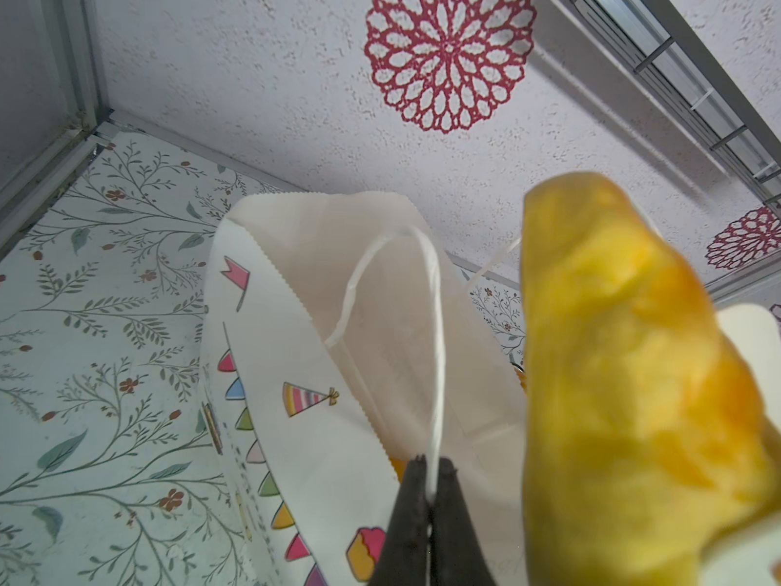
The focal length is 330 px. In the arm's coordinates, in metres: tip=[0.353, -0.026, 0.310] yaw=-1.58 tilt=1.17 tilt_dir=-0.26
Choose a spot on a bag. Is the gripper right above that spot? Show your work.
Bag: pixel (311, 413)
Spot straight below the gripper: (354, 502)
Error right in the picture ≈ -0.023 m
Error up in the picture ≈ 0.032 m
Picture right, in the arm's axes = (cos(yaw), sin(yaw)) = (cos(-1.58), sin(-1.58)) = (-0.009, -1.000)
Picture up, in the arm's axes = (-sin(yaw), cos(yaw)) = (1.000, -0.009)
Move = error right × picture right + error up × picture up = -0.023 × (-0.009, -1.000) + 0.032 × (1.000, -0.009) = (0.032, 0.023) m
Target = tip + move = (0.353, -0.026) + (0.032, 0.023) = (0.385, -0.003) m
Distance to move = √(0.032² + 0.023²) = 0.039 m
Lined up (within 0.02 m)? 0.039 ≥ 0.02, so no
